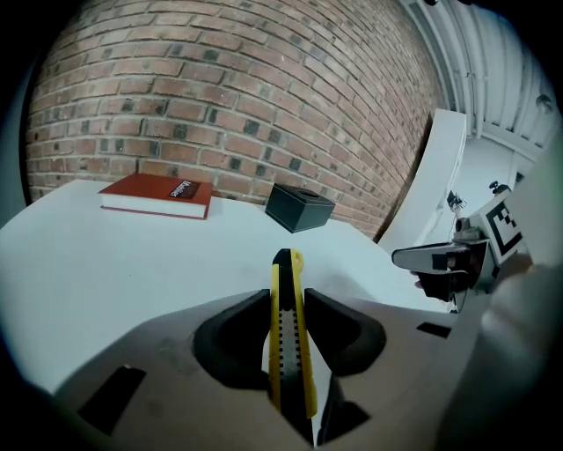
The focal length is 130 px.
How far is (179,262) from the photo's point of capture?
0.495 ft

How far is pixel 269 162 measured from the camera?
1.311ft

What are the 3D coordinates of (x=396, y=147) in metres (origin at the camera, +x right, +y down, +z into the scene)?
(0.663, -0.455, 0.571)

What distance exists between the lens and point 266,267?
0.207m

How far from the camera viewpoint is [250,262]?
0.203 metres

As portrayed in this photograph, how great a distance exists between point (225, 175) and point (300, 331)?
41.0cm

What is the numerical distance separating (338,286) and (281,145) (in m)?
0.413

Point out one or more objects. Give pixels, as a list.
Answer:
- yellow-and-black utility knife (288,339)

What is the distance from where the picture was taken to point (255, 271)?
0.191m

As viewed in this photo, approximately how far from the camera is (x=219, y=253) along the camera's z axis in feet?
0.641

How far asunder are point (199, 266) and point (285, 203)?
245 millimetres

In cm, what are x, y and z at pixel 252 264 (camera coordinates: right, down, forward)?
(-4.8, 6.3, 20.2)

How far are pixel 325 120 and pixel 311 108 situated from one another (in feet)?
0.211

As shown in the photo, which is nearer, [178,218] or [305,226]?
[178,218]

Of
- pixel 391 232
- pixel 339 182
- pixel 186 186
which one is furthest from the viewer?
pixel 391 232

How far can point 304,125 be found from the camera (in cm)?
37.2

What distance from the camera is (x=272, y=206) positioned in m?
0.374
